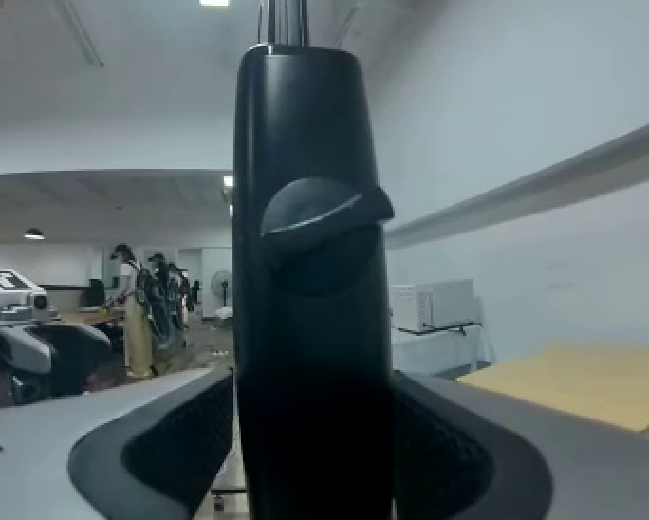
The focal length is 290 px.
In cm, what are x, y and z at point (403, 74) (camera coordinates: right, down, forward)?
(68.9, -154.7, 210.1)

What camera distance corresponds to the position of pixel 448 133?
1721 millimetres

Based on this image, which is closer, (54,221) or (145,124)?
(145,124)

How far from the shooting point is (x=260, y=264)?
8.3 centimetres

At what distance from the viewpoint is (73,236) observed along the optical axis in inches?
154.32

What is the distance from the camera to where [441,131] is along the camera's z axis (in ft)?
5.889

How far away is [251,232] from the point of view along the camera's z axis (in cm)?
8.4

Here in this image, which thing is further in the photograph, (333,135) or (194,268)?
(194,268)

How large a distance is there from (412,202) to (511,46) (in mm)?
1313

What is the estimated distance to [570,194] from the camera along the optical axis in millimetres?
1063

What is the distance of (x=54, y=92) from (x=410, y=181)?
3.853m

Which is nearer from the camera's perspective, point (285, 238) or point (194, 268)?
point (285, 238)

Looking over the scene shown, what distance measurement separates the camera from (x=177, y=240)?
451.2 centimetres

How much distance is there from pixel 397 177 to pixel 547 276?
4.956ft

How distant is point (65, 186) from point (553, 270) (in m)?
6.331

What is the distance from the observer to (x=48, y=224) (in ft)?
12.319

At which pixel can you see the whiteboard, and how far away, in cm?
(304, 241), 8.0 cm

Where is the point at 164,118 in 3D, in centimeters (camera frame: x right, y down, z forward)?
(-165.1, -144.0, 247.8)
